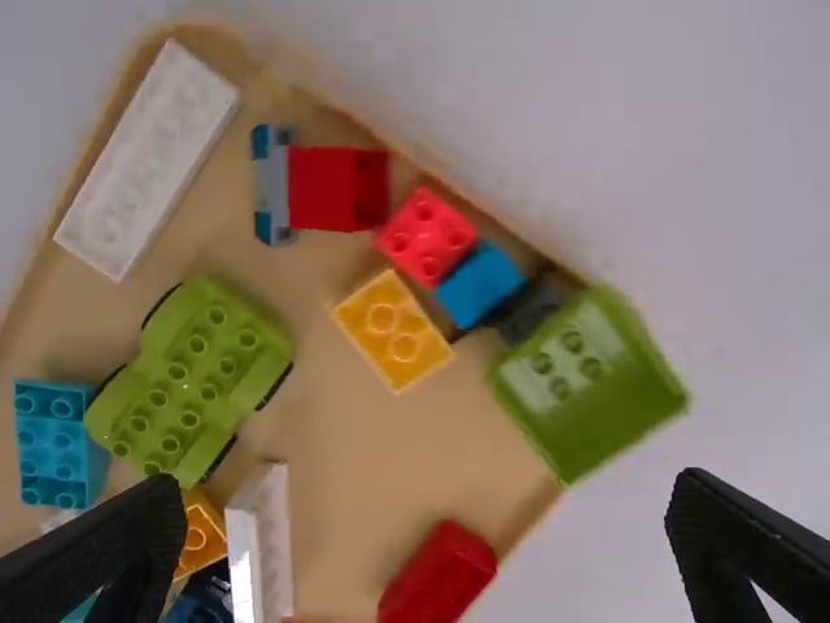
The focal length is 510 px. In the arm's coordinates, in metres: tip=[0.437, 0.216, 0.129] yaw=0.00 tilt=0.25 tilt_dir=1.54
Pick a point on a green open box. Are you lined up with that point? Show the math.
Green open box: pixel (592, 384)
Where the gripper would land: (425, 330)
Offset right in the picture ≈ 0.072 m
Offset up in the picture ≈ -0.021 m
Picture right, in the arm's axes = (cos(yaw), sin(yaw)) = (cos(0.00), sin(0.00)) = (1.000, 0.000)
Picture up, in the arm's axes = (-sin(yaw), cos(yaw)) = (0.000, 1.000)
Move = offset right * picture right + offset up * picture up = 0.072 * (1.000, 0.000) + (-0.021) * (0.000, 1.000) = (0.072, -0.021) m
Target = tip + move = (0.437, 0.216) + (0.072, -0.021) = (0.509, 0.195) m
Length of the move = sqrt(0.072^2 + (-0.021)^2) = 0.075 m
Lined up (within 0.02 m)? 0.075 >= 0.02, so no
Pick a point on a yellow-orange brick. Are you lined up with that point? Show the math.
Yellow-orange brick: pixel (391, 332)
Where the gripper would land: (425, 330)
Offset right in the picture ≈ -0.015 m
Offset up in the picture ≈ -0.001 m
Picture right, in the arm's axes = (cos(yaw), sin(yaw)) = (cos(0.00), sin(0.00)) = (1.000, 0.000)
Picture up, in the arm's axes = (-sin(yaw), cos(yaw)) = (0.000, 1.000)
Move = offset right * picture right + offset up * picture up = -0.015 * (1.000, 0.000) + (-0.001) * (0.000, 1.000) = (-0.015, -0.001) m
Target = tip + move = (0.437, 0.216) + (-0.015, -0.001) = (0.422, 0.215) m
Length of the move = sqrt((-0.015)^2 + (-0.001)^2) = 0.015 m
Lined up (within 0.02 m)? 0.015 < 0.02, so yes
